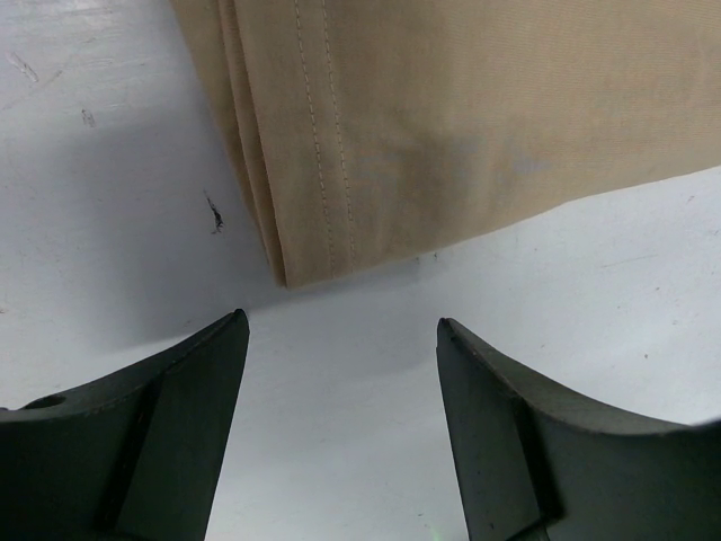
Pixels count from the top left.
**Question:** Is the tan shirt seen at column 484, row 113 more than 80mm from where the picture was taken? Return a boolean.
**Answer:** true

**Question:** I need to know if pixel column 703, row 182 is closer than 100mm to the camera. Return a boolean.
**Answer:** false

**Question:** How far does pixel column 344, row 338 sit from the tan shirt seen at column 484, row 113?
**Answer:** 95mm

**Question:** From the camera, how far is pixel column 77, row 380?
**Answer:** 149mm

